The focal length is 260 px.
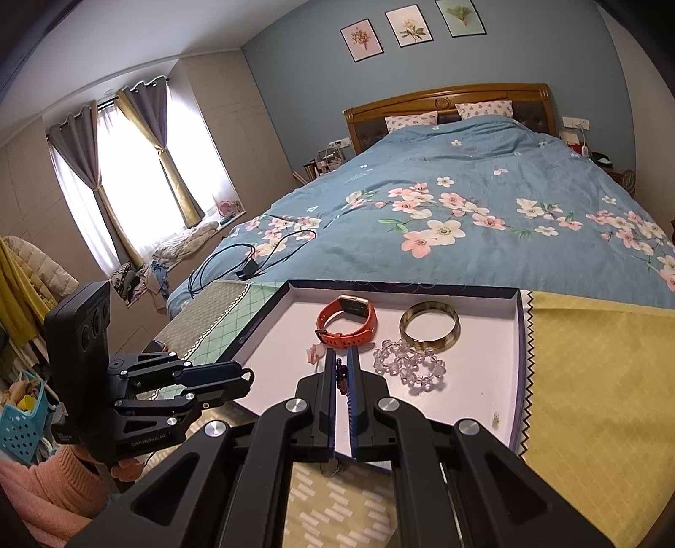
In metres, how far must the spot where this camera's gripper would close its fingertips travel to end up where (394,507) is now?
0.121

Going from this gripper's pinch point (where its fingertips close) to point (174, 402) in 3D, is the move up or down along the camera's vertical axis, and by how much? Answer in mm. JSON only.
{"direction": "down", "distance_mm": 41}

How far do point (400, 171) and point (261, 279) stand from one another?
66.1cm

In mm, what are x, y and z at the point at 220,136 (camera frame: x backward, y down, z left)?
(-1997, -1515, 1157)

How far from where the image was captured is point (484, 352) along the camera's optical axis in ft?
0.681

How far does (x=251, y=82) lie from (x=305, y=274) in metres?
2.942

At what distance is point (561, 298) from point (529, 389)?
0.372ft

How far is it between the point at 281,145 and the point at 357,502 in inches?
125.19

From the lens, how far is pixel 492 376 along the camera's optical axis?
0.612 ft

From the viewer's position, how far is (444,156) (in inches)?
41.60

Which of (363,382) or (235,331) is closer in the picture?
(363,382)

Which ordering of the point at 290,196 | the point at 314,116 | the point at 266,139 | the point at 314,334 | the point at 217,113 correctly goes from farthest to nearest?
the point at 266,139 > the point at 314,116 > the point at 217,113 > the point at 290,196 > the point at 314,334

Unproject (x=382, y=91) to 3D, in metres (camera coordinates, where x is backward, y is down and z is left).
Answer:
(-1.745, -1.757, -0.377)

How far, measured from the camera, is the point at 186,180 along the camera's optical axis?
2109 millimetres

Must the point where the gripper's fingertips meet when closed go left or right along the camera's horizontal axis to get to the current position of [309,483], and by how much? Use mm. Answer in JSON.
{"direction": "left", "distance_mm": 25}

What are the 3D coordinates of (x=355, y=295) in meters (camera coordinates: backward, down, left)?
(-0.320, 0.005, -0.020)

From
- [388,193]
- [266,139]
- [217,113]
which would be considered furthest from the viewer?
[266,139]

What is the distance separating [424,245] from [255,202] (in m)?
2.410

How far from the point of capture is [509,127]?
1146 millimetres

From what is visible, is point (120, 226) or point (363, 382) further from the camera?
point (120, 226)

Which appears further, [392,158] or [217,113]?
[217,113]

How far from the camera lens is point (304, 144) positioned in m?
2.499

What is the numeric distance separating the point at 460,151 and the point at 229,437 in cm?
146.3

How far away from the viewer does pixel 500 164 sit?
86.2 centimetres

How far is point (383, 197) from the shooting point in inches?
28.53

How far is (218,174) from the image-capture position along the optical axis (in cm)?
221.6

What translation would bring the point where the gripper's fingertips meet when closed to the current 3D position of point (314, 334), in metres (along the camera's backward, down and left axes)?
(-0.178, 0.014, 0.031)
